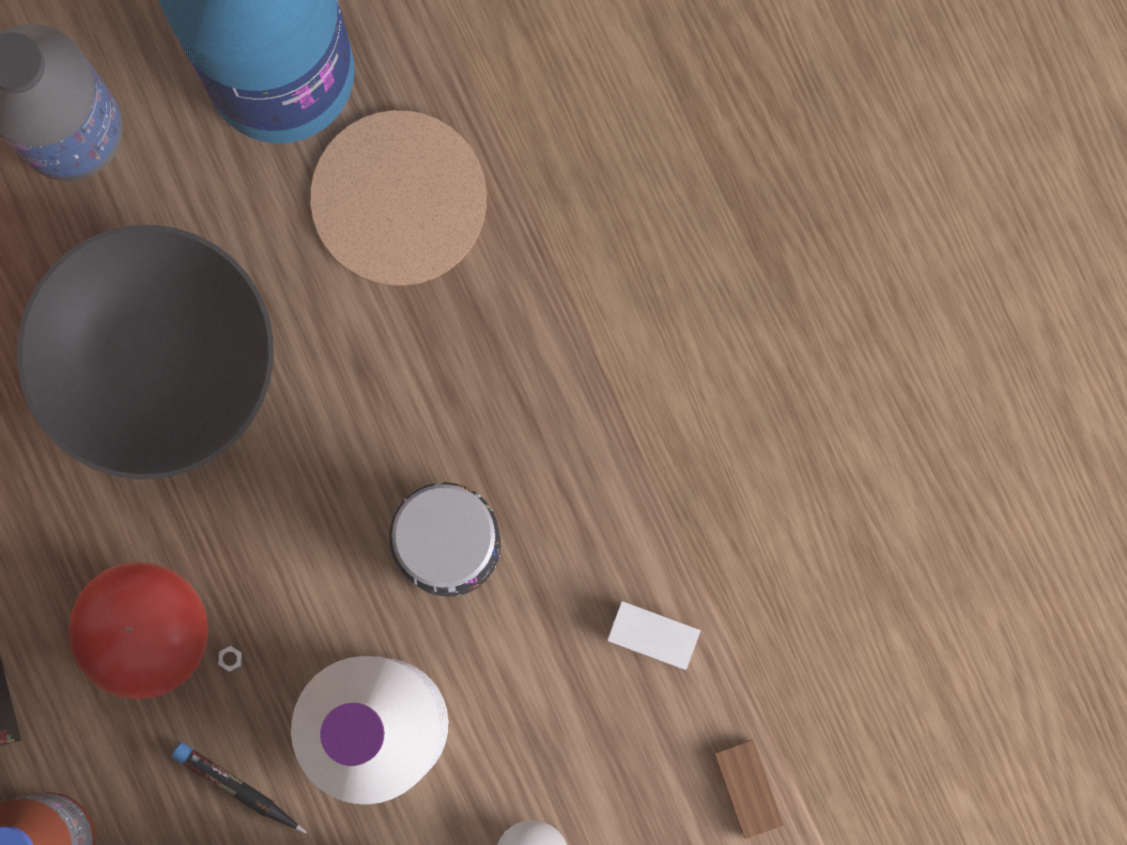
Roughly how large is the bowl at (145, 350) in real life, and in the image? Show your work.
Actual span ≈ 14.5 cm
Endpoints: (105, 473), (185, 231)
Apparent span = √((185 - 105)² + (473 - 231)²) = 255 px
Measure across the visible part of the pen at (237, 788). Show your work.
Actual span ≈ 8.9 cm
Endpoints: (175, 748), (305, 832)
Apparent span = √((305 - 175)² + (832 - 748)²) = 155 px
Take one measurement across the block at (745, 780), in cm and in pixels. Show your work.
Actual span ≈ 5.1 cm
Endpoints: (733, 747), (764, 831)
Apparent span = √((764 - 733)² + (831 - 747)²) = 90 px
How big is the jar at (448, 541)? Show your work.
Actual span ≈ 6.4 cm
Endpoints: (405, 498), (486, 579)
Apparent span = √((486 - 405)² + (579 - 498)²) = 115 px
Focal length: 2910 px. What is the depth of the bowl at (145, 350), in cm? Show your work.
Distance from the camera = focal length × actual span / apparent span = 2910 × 14.5 / 255 = 165.5 cm
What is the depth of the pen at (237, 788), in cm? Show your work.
Distance from the camera = focal length × actual span / apparent span = 2910 × 8.9 / 155 = 167.1 cm
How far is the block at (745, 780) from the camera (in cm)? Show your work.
Distance from the camera = focal length × actual span / apparent span = 2910 × 5.1 / 90 = 164.9 cm
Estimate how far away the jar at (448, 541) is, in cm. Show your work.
Distance from the camera = focal length × actual span / apparent span = 2910 × 6.4 / 115 = 161.9 cm
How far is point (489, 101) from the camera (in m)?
2.435
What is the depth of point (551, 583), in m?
1.695
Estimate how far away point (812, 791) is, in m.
2.389
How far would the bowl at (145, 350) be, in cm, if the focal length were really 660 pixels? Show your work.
Distance from the camera = focal length × actual span / apparent span = 660 × 14.5 / 255 = 37.5 cm
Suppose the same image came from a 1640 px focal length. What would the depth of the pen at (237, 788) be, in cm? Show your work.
Distance from the camera = focal length × actual span / apparent span = 1640 × 8.9 / 155 = 94.2 cm
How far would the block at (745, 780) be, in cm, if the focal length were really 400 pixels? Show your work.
Distance from the camera = focal length × actual span / apparent span = 400 × 5.1 / 90 = 22.7 cm
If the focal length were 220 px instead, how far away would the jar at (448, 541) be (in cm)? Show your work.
Distance from the camera = focal length × actual span / apparent span = 220 × 6.4 / 115 = 12.2 cm
